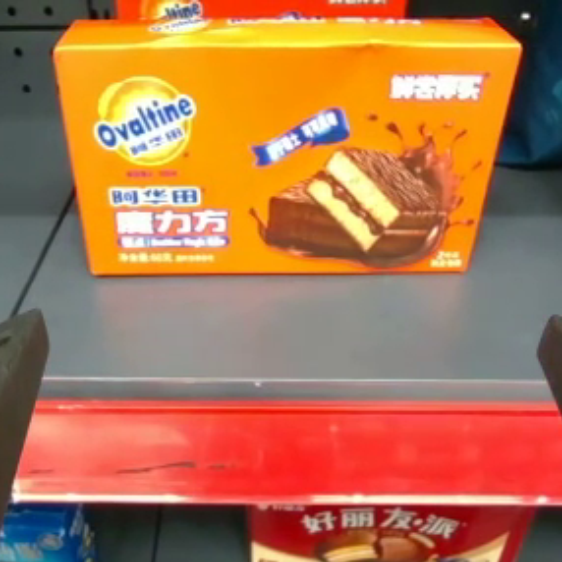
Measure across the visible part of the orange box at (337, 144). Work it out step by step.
Real span ≈ 18.1 cm
Edges: (70, 148), (498, 143)
Span in the image = √((498 - 70)² + (148 - 143)²) = 428 px
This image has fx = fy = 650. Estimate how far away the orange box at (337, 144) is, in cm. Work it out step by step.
Depth = focal length · real span / span in the image = 650 · 18.1 / 428 = 27.5 cm
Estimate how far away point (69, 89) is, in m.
0.251
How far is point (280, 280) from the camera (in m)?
0.308
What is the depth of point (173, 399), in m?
0.253
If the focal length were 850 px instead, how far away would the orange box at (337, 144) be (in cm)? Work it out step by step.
Depth = focal length · real span / span in the image = 850 · 18.1 / 428 = 35.9 cm
